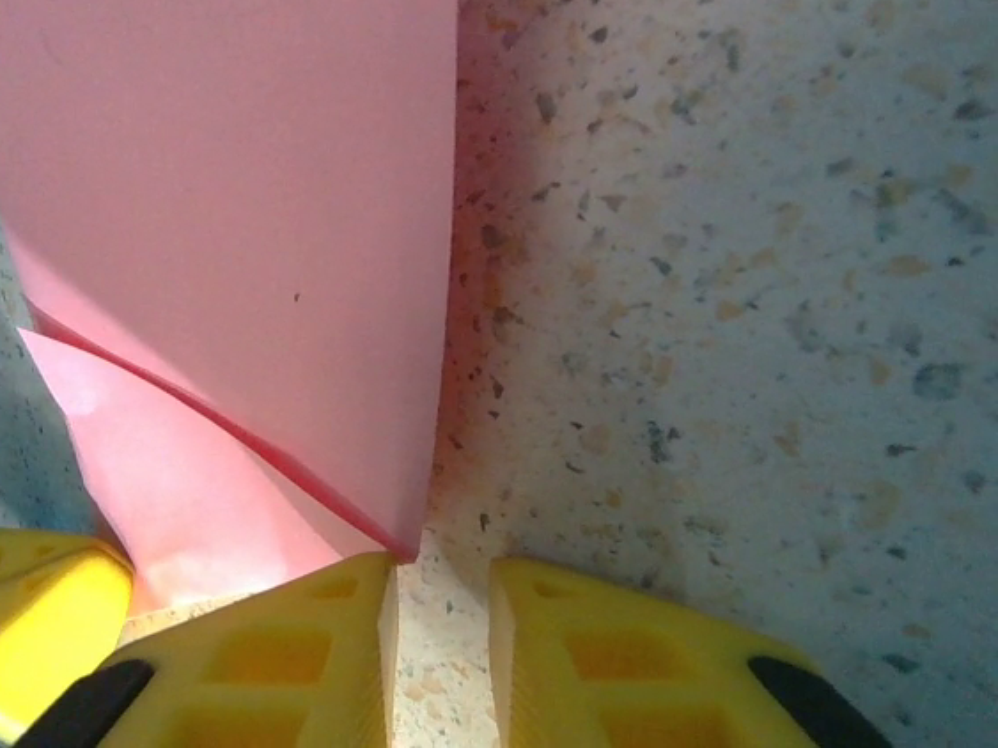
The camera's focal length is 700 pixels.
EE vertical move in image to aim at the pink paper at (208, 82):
Up.
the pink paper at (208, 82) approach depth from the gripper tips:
41 mm.
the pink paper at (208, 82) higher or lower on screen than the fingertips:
Higher.
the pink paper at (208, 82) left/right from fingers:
Left by 35 mm.
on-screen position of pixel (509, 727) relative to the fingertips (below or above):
Below.
